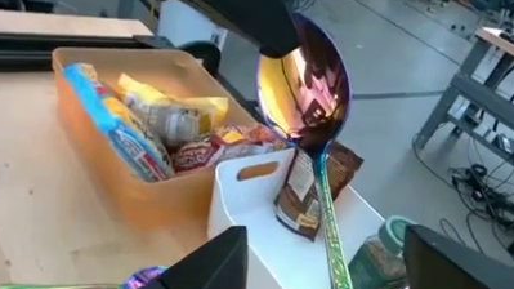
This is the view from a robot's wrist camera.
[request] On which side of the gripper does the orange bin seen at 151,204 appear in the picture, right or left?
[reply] left
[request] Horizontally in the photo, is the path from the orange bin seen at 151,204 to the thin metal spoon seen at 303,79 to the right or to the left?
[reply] right
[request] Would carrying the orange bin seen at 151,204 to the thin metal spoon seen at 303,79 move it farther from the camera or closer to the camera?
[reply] closer
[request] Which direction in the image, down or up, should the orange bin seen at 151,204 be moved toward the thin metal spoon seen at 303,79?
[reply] up
